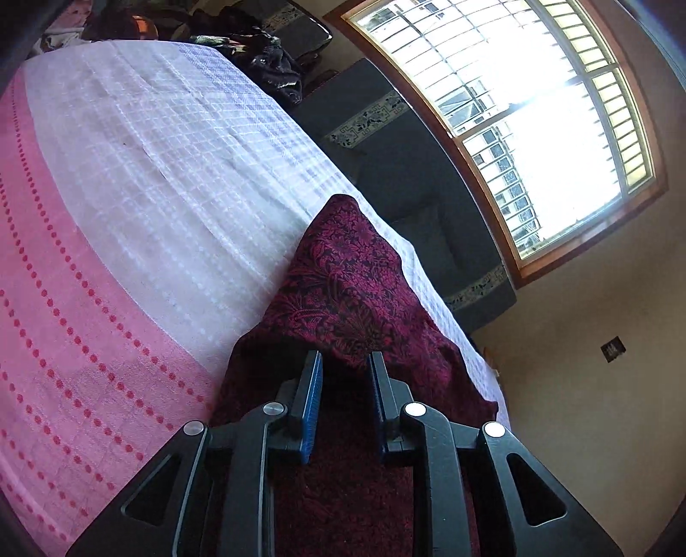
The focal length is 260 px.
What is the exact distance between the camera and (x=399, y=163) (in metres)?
1.070

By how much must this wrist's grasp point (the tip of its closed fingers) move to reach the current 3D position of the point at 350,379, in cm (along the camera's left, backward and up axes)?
(-0.3, -1.0, -1.5)

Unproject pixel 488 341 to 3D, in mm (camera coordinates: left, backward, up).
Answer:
(-1093, -1774, -388)

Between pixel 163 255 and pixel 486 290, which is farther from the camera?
pixel 486 290

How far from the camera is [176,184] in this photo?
13.8 cm

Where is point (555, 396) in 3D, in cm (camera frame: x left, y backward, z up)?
(-153.0, -133.9, -77.4)

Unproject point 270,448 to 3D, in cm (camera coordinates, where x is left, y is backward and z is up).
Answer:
(2.1, -6.2, -4.4)

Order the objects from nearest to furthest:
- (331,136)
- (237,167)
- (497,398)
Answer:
(237,167)
(497,398)
(331,136)

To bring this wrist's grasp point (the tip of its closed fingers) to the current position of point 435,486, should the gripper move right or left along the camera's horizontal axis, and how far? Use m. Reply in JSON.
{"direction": "right", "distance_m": 0.021}

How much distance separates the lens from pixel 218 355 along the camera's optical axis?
120 millimetres

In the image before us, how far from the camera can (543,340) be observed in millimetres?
1686

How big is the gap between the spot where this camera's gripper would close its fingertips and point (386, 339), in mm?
41

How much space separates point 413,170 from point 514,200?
0.864m

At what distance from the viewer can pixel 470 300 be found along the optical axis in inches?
53.55

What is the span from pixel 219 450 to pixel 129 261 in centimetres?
9.8

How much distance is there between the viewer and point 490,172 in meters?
1.323

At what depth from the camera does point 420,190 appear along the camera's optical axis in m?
1.114

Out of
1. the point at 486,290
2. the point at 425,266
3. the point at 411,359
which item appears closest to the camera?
the point at 411,359

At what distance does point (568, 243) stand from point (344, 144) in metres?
1.618

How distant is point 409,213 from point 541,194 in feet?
3.514

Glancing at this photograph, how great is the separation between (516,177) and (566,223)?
55.2cm

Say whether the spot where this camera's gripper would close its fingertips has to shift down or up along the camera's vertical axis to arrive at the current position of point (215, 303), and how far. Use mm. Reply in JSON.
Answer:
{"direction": "up", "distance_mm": 28}

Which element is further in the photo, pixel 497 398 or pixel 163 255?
pixel 497 398

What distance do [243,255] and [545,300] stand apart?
203.8 cm

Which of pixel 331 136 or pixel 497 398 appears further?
pixel 331 136

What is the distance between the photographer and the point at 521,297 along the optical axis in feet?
5.073

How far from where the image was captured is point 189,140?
16.1 cm
